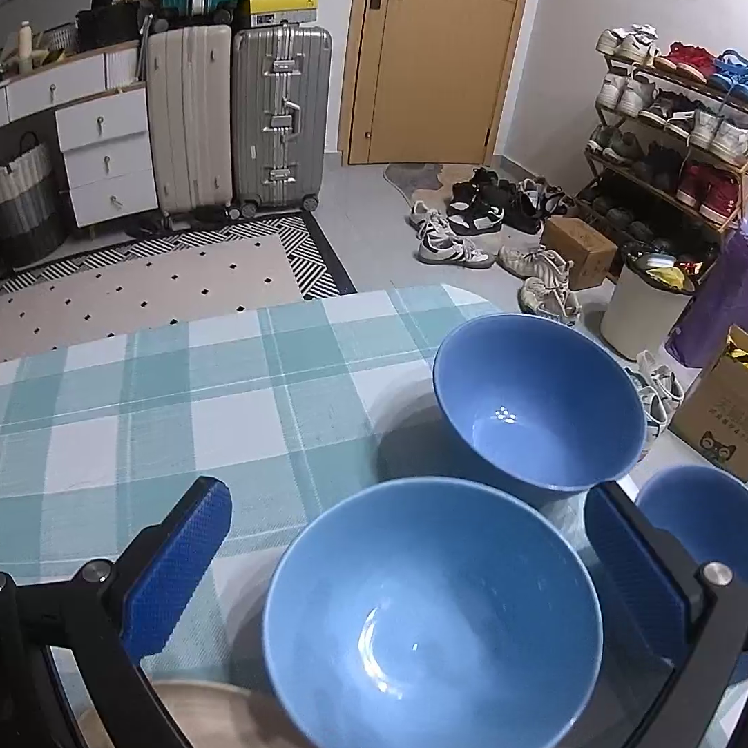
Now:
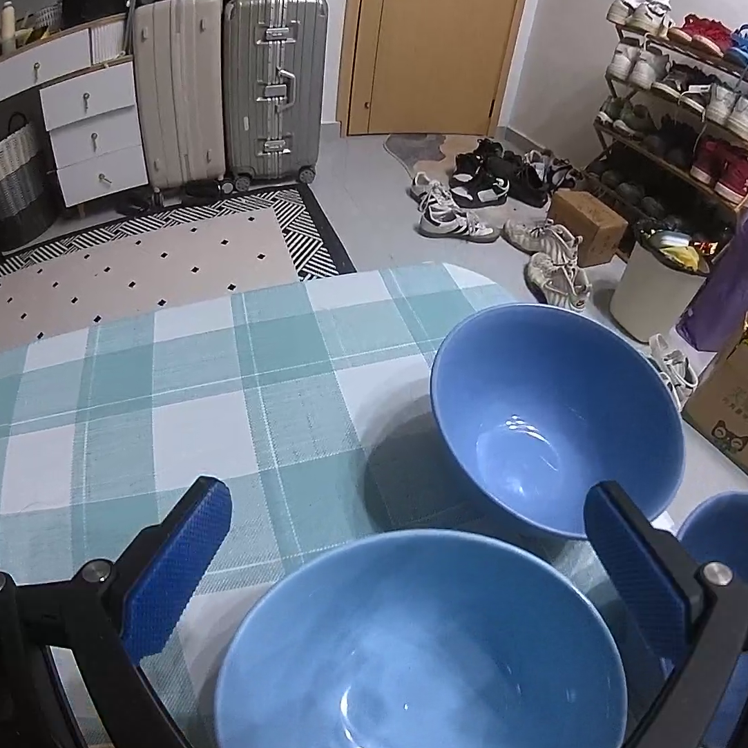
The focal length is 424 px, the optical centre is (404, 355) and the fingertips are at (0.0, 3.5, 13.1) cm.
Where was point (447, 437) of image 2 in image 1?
[451, 418]
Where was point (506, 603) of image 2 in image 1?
[497, 546]
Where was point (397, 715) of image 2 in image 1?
[407, 653]
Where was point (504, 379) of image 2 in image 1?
[494, 377]
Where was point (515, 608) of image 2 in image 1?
[505, 549]
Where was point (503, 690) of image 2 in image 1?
[498, 628]
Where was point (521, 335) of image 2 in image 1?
[511, 341]
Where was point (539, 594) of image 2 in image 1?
[528, 539]
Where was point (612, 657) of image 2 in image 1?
[593, 604]
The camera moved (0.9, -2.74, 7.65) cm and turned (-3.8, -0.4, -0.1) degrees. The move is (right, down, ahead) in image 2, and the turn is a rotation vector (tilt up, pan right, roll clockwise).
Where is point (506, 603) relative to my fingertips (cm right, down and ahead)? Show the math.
In image 1: (497, 546)
Lens distortion: too large to triangulate
Depth by eye ≈ 21.4 cm
Right of the camera ≈ 6.1 cm
Down from the camera ≈ 14.8 cm
From the fingertips = (right, down, depth) - fingertips = (6.1, 14.8, 21.4) - (0.0, 3.5, 13.1) = (6.1, 11.3, 8.3) cm
Would closing now pinch that exact spot? no
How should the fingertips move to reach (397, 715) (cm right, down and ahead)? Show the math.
In image 1: (407, 653)
Lens distortion: too large to triangulate
Depth by eye ≈ 19.8 cm
Right of the camera ≈ -0.4 cm
Down from the camera ≈ 23.3 cm
From the fingertips = (right, down, depth) - fingertips = (-0.4, 23.3, 19.8) - (0.0, 3.5, 13.1) = (-0.4, 19.8, 6.7) cm
Would closing now pinch that exact spot? no
